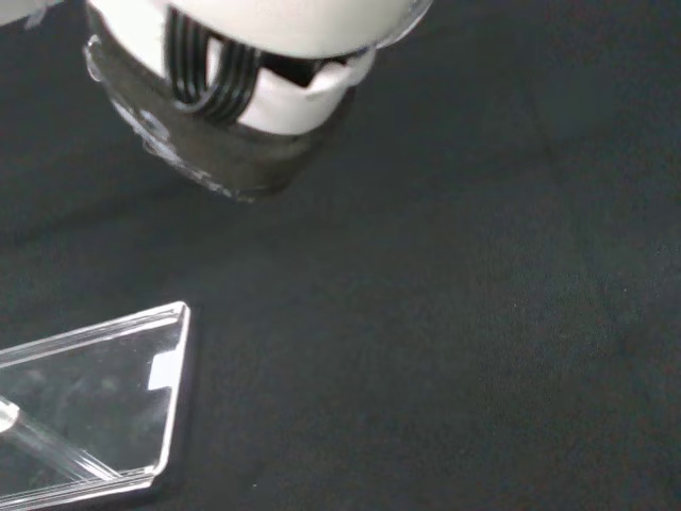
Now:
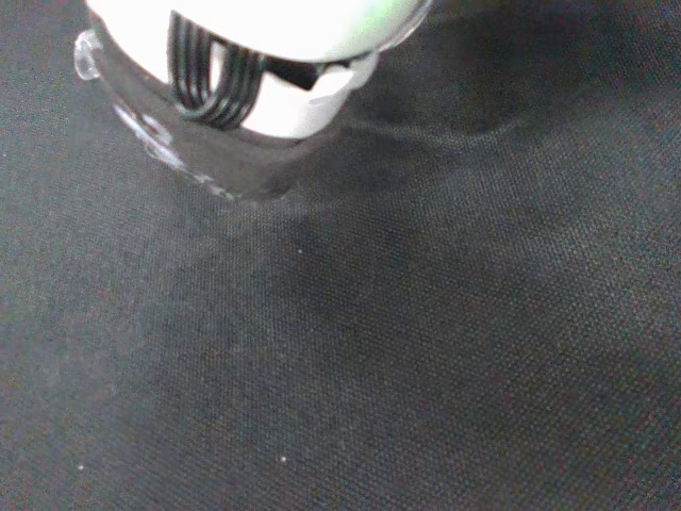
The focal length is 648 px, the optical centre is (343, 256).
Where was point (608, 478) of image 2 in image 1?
out of view
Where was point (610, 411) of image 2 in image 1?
out of view
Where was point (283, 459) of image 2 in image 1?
out of view
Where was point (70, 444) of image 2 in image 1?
out of view
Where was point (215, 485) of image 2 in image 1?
out of view
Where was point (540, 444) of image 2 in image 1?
out of view
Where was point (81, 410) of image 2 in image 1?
out of view
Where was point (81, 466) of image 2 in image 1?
out of view
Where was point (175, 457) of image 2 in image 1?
out of view
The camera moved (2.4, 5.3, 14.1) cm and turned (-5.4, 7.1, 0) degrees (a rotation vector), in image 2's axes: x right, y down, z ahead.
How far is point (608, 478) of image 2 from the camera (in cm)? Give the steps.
Match in image 1: out of view, so can't triangulate
Depth ≈ 9.2 cm
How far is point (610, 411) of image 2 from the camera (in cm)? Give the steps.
Match in image 1: out of view, so can't triangulate
Depth ≈ 9.7 cm
